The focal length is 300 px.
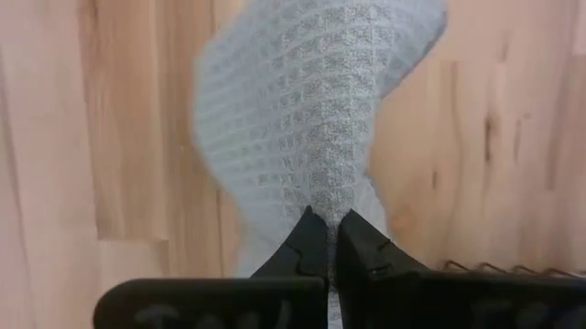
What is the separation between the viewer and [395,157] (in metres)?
0.192

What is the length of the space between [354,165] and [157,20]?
149 mm

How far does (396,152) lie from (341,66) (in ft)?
0.334

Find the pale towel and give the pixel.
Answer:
(310,119)

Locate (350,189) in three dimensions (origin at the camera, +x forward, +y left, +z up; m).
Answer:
(0.100, -0.019, -0.008)

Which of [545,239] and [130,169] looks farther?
[545,239]

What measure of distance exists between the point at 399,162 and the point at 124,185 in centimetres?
17.5

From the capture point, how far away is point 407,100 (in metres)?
0.188

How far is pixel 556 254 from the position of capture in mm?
210

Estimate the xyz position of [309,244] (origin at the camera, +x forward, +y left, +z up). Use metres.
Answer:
(0.074, -0.004, -0.019)

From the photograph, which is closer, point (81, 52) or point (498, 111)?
point (81, 52)

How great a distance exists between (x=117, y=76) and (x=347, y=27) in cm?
14.1

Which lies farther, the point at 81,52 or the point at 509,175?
the point at 509,175

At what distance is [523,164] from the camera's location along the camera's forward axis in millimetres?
199

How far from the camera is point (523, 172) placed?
0.655 ft

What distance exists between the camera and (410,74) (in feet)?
0.609

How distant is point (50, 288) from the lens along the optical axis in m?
0.189

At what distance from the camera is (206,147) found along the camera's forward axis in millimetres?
177
